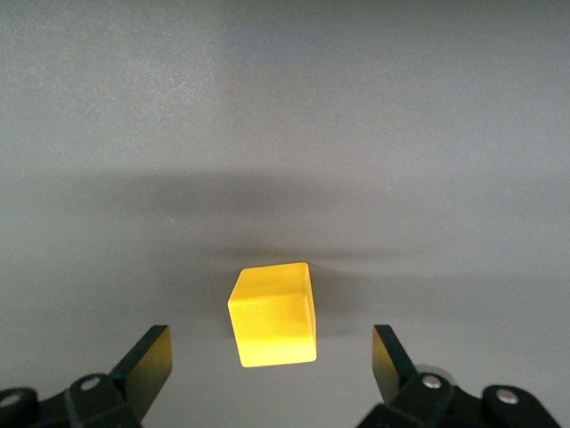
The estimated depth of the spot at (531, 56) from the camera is 8.4 inches.
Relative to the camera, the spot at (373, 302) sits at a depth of 10.3 inches.
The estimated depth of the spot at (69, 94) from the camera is 9.1 inches.
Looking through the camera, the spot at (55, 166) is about 9.6 inches away.
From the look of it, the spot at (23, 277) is 10.6 inches from the camera.
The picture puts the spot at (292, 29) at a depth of 8.4 inches.
